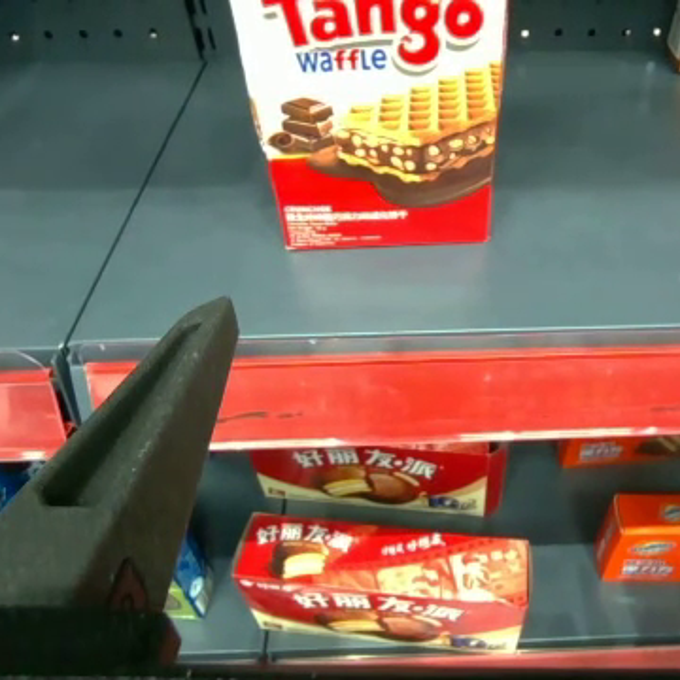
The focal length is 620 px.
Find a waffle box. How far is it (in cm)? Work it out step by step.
Pixel: (390, 584)
Edge pixels: (234, 569), (527, 598)
Apparent size = √((527 − 234)² + (598 − 569)²) = 294 px
Real size ≈ 22.4 cm
Depth = focal length × real size / apparent size = 620 × 22.4 / 294 = 47.2 cm
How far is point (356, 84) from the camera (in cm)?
22.1
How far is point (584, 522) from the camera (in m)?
0.604
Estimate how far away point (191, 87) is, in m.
0.384
